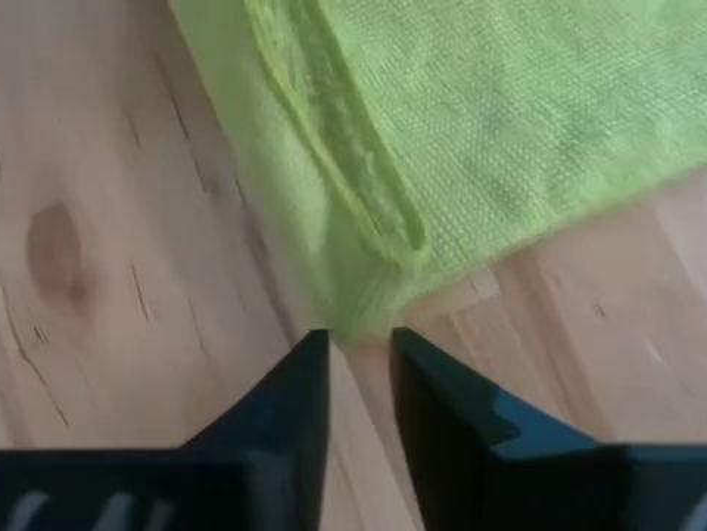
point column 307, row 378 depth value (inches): 3.1
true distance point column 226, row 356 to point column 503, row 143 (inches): 3.7
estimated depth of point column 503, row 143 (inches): 5.2
